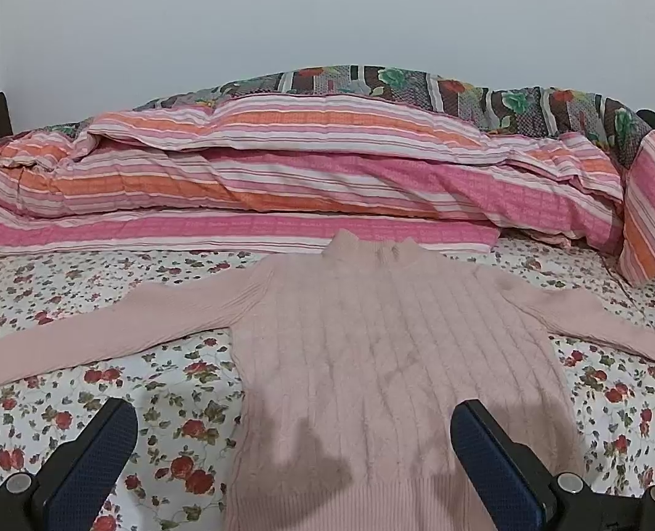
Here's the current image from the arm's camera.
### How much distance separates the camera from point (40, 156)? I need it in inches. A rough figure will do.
24 in.

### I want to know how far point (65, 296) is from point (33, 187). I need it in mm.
Roughly 340 mm in a straight line.

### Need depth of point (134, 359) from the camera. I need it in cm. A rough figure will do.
36 cm.

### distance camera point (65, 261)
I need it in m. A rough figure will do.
0.53 m or so.

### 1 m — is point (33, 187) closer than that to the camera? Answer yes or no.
yes

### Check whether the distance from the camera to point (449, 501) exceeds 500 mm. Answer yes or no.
no

